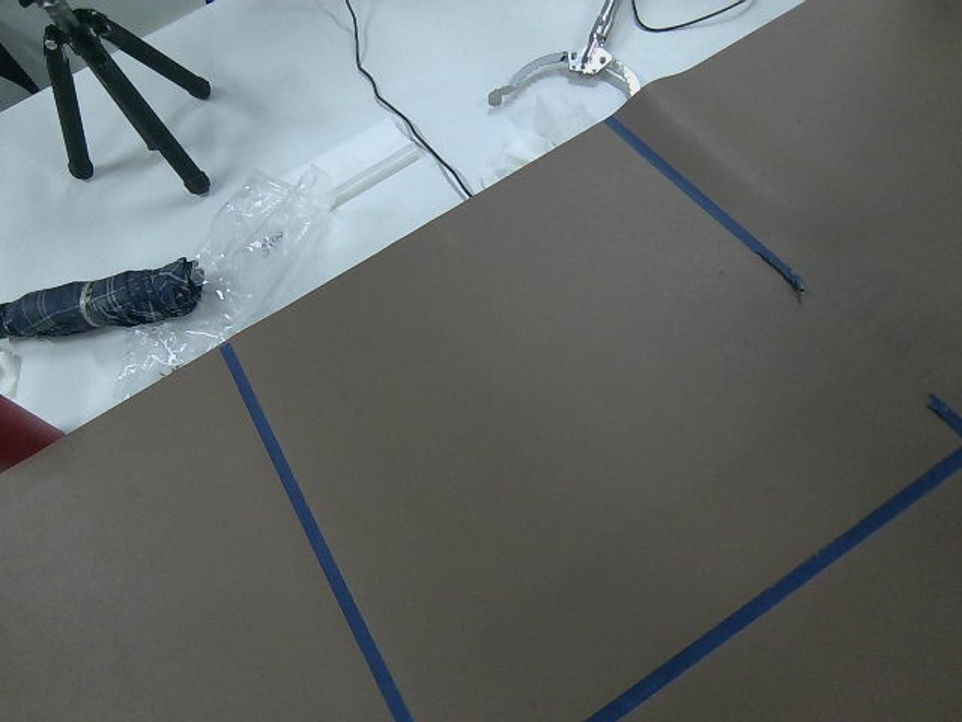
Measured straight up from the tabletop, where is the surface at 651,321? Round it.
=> ~0cm.
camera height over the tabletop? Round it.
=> ~47cm.
